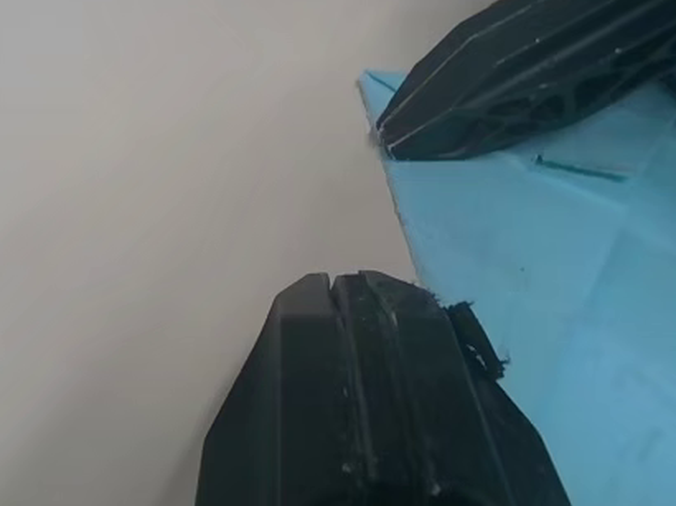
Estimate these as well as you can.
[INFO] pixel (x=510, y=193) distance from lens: 14.6 cm
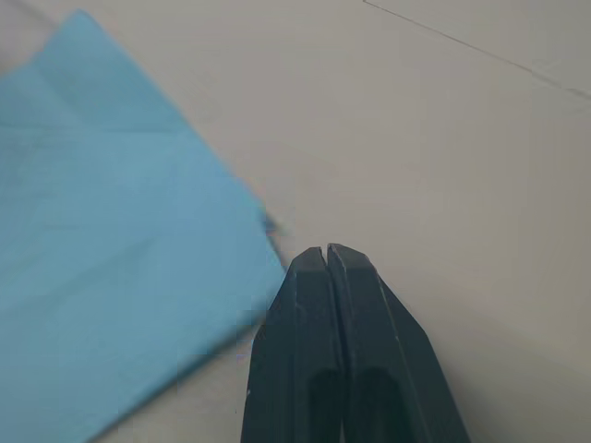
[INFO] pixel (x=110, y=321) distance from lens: 9.3 cm
